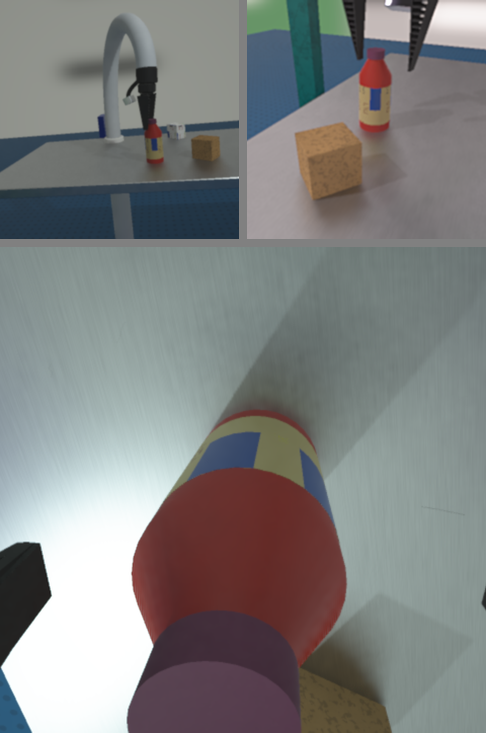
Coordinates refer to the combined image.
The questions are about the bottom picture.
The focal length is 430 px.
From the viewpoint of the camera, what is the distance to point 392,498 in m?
0.204

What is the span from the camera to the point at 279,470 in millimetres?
120

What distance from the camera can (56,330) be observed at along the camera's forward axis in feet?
0.624

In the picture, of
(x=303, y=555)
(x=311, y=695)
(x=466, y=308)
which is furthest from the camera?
(x=311, y=695)

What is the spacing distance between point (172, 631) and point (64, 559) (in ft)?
0.569

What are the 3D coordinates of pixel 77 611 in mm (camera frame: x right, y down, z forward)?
(-91, 67, 244)

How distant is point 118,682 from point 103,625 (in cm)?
4.2

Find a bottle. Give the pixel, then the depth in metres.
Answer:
[236,582], 0.087 metres

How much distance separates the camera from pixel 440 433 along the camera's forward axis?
19.1 centimetres

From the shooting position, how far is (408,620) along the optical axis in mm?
229

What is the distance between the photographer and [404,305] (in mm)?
173

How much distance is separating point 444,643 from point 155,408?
19.7 cm

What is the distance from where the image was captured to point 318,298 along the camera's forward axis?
176 millimetres

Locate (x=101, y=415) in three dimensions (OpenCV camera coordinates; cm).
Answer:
(-6.5, -3.4, 20.2)

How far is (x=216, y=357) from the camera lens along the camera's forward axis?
0.188m

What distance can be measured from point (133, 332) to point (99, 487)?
2.98 inches

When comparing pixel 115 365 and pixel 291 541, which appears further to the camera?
pixel 115 365

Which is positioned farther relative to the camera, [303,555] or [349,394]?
[349,394]
